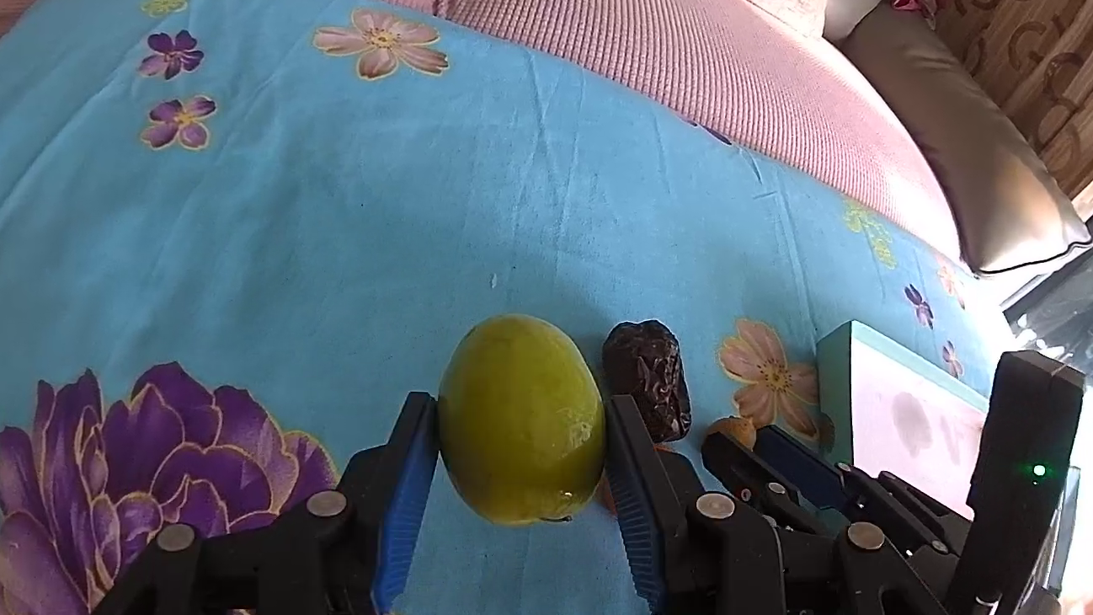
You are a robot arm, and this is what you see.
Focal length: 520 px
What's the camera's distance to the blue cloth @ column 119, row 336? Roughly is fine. 16 cm
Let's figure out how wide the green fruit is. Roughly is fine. 4 cm
